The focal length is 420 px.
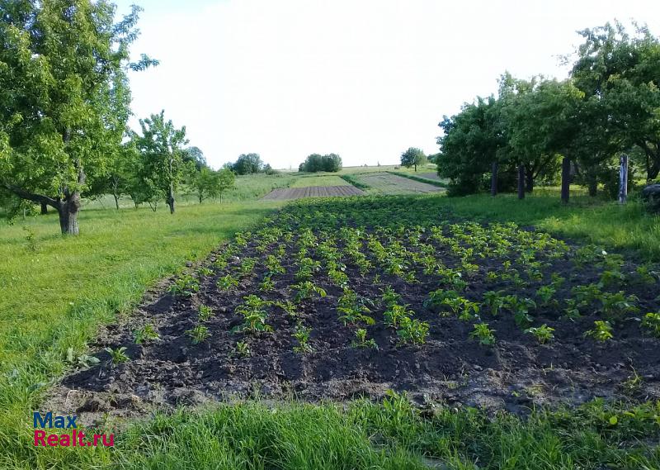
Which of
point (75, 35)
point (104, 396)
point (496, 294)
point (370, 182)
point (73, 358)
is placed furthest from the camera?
point (370, 182)

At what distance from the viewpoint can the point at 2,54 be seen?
41.5 ft

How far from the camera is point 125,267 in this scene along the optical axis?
31.0ft

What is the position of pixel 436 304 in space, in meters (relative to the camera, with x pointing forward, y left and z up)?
(5.94, -1.51, -0.98)

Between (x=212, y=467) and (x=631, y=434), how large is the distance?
290 cm

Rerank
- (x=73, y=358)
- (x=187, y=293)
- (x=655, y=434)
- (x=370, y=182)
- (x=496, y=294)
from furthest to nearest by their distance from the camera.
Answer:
(x=370, y=182)
(x=187, y=293)
(x=496, y=294)
(x=73, y=358)
(x=655, y=434)

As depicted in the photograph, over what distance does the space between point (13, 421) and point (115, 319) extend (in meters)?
2.80

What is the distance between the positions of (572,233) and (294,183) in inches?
2464

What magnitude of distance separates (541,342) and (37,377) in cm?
540

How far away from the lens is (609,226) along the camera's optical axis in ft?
32.8

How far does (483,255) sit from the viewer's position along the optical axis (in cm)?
865

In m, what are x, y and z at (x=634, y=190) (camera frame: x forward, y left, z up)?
(15.93, -11.51, 1.69)

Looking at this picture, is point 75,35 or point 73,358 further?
point 75,35

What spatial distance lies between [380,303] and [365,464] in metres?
3.52

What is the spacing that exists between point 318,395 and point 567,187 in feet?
49.6

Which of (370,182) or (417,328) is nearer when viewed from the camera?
(417,328)

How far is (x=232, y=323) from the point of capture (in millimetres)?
5832

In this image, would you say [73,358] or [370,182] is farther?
[370,182]

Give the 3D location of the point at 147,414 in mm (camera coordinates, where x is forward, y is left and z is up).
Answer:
(3682, 1599, -1566)

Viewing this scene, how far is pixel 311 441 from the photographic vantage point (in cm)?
298

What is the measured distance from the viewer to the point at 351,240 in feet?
36.5

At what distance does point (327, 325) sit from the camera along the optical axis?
561cm

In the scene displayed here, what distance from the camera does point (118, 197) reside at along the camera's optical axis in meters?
35.5
